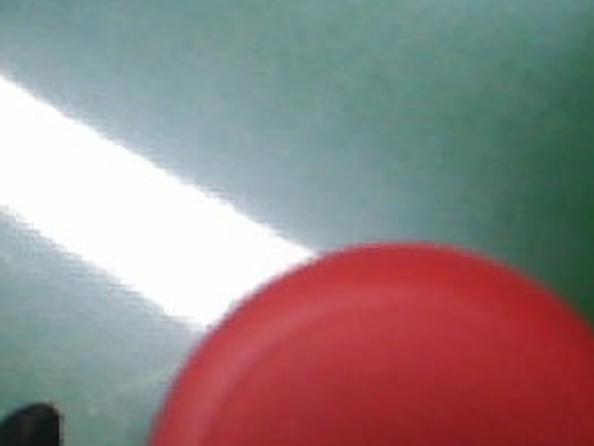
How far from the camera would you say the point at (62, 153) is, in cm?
16.2 cm
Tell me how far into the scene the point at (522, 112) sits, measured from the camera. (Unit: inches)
6.1 in
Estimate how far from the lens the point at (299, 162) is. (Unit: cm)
15.8 cm
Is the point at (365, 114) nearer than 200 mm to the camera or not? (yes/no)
yes
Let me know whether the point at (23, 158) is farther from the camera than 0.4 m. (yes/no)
no
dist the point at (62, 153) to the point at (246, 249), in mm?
30 mm
